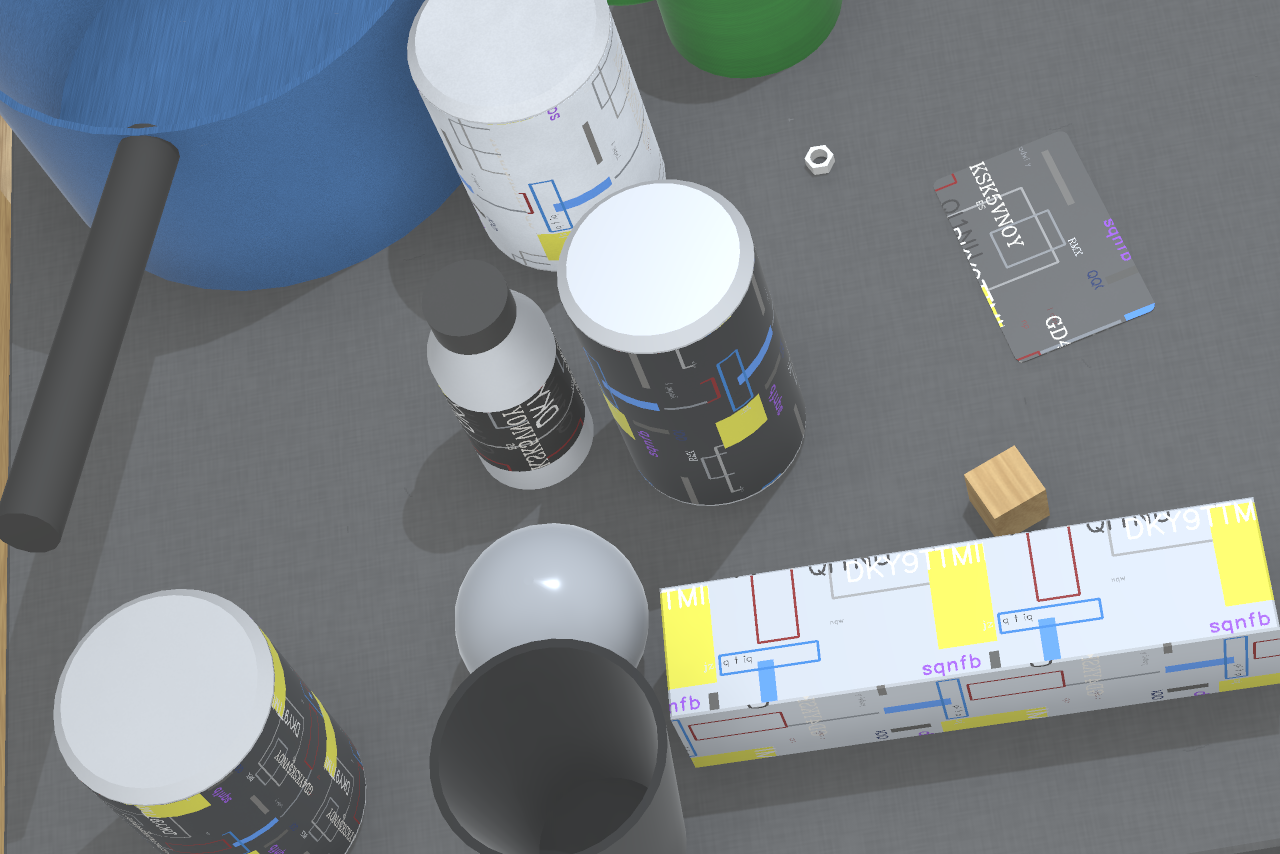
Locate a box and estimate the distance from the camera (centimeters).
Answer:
[971, 634], 88.6 centimeters

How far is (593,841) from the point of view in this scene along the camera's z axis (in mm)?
926

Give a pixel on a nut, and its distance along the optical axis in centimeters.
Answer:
[819, 153], 103.9 centimeters

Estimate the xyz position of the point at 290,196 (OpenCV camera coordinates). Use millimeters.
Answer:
(-130, -86, 1011)

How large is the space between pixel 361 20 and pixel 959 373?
0.300 meters

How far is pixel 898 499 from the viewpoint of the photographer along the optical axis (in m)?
0.967

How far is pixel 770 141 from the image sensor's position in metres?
1.048

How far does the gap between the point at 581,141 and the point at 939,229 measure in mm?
143

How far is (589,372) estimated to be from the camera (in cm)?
101.7

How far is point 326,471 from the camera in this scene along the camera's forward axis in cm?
102.0

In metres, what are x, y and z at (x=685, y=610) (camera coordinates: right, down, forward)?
(0.015, 0.061, 0.911)

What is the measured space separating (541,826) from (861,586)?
0.139 meters

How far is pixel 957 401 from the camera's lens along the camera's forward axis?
0.980m

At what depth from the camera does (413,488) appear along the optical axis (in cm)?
100.9

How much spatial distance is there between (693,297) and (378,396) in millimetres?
194

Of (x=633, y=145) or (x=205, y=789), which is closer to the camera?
(x=205, y=789)

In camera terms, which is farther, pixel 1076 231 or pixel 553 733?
pixel 1076 231

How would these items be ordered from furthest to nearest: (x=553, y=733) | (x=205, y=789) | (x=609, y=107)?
(x=609, y=107), (x=553, y=733), (x=205, y=789)

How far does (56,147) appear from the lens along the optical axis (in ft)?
3.267
